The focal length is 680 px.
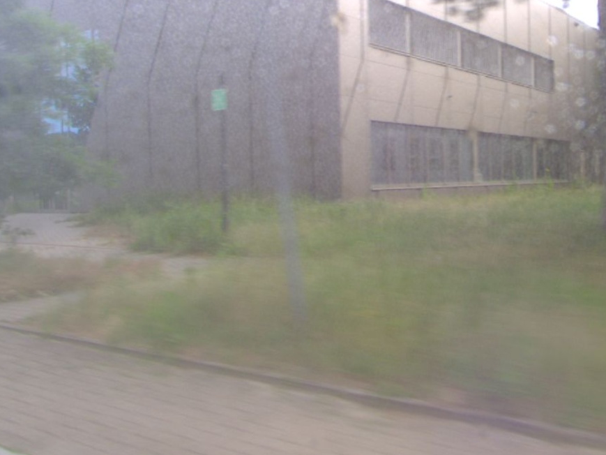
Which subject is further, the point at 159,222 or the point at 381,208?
the point at 381,208

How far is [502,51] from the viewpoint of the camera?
98.6ft

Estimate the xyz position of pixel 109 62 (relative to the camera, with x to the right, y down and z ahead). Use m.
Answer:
(-2.85, -2.40, 10.82)

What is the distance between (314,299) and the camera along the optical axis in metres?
5.83

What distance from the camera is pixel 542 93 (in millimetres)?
33147

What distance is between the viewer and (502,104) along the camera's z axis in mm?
29831

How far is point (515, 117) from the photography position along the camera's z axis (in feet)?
101

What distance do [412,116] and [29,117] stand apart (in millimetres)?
16468

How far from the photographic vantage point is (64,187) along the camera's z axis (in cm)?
1161

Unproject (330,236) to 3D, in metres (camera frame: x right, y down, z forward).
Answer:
(0.58, 0.18, 13.60)

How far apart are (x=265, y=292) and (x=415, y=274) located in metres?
2.40

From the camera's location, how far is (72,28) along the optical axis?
1043 centimetres

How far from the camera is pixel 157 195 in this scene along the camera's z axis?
2354 centimetres

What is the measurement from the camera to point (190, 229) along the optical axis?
573 inches

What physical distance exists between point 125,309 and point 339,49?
15607 millimetres

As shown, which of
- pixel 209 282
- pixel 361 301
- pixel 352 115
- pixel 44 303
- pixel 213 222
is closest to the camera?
pixel 361 301

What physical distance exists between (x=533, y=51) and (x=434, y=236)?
70.2 ft

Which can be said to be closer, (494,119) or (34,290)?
(34,290)

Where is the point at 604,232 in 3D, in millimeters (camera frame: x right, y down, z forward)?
(5027, 104, 10842)

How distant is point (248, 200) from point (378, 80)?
611 centimetres

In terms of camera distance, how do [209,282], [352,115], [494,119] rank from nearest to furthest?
[209,282] < [352,115] < [494,119]

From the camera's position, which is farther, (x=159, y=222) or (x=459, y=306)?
(x=159, y=222)

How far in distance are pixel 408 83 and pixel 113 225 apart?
35.3 ft
